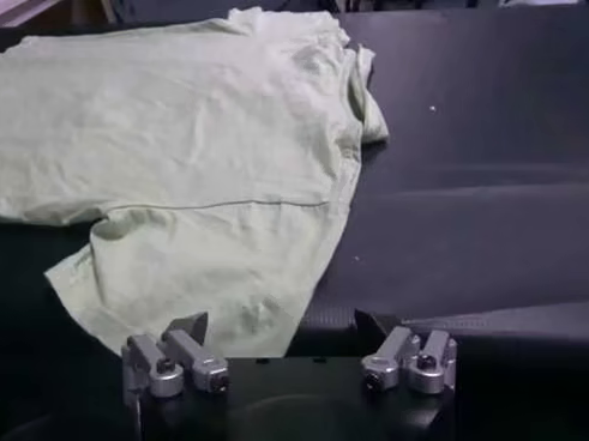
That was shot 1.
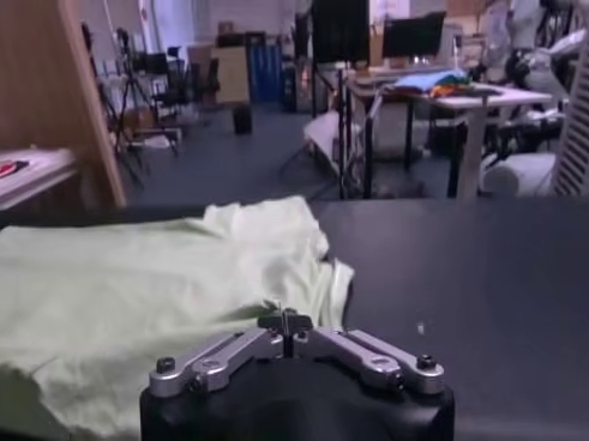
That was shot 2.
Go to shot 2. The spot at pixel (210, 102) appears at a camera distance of 288.0 inches.
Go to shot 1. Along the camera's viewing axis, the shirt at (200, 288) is 9.9 inches out.
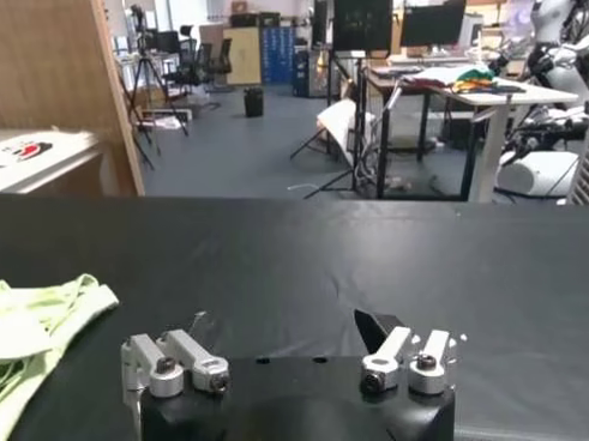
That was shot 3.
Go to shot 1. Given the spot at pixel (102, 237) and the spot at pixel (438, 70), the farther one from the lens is the spot at pixel (438, 70).
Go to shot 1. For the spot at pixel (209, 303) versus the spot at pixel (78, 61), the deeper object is the spot at pixel (78, 61).
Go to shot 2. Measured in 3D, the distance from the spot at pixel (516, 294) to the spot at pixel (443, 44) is 176.4 inches.
